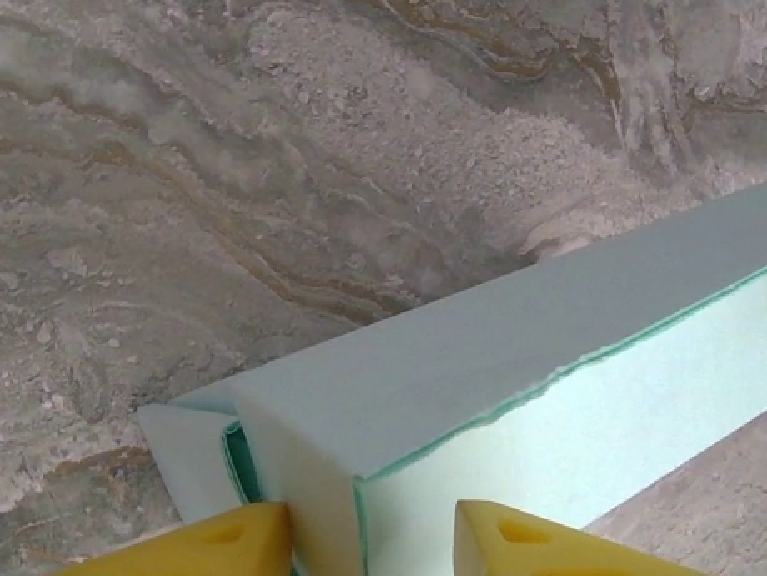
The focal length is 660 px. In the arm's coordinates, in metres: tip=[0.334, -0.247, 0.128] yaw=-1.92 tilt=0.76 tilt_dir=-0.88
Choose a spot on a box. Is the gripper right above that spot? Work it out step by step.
Box: at (537, 344)
Spot straight below the gripper: (370, 539)
Offset right in the image ~ 0.031 m
Offset up in the image ~ 0.028 m
Image right, in the arm's axes = (cos(yaw), sin(yaw)) = (cos(-1.92), sin(-1.92)) = (-0.342, -0.940)
Image up, in the arm's axes = (-sin(yaw), cos(yaw)) = (0.940, -0.342)
Move = offset right * image right + offset up * image up = 0.031 * (-0.342, -0.940) + 0.028 * (0.940, -0.342) = (0.016, -0.039) m
Target = tip + move = (0.334, -0.247) + (0.016, -0.039) = (0.350, -0.286) m
Length of the move = sqrt(0.016**2 + (-0.039)**2) = 0.042 m
Lined up (within 0.02 m)? 0.042 >= 0.02, so no
